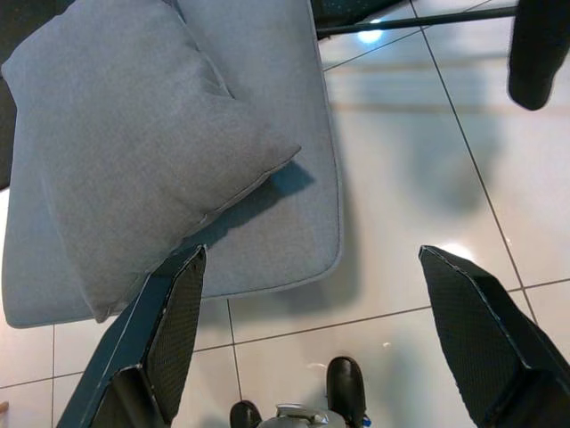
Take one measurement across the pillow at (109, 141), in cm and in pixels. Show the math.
Real size ≈ 22.3 cm
Endpoints: (45, 199), (205, 57)
Size in the image = √((205 - 45)² + (199 - 57)²) = 214 px
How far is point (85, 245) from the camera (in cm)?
34.7
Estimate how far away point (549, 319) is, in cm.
58.8
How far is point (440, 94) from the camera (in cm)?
73.7
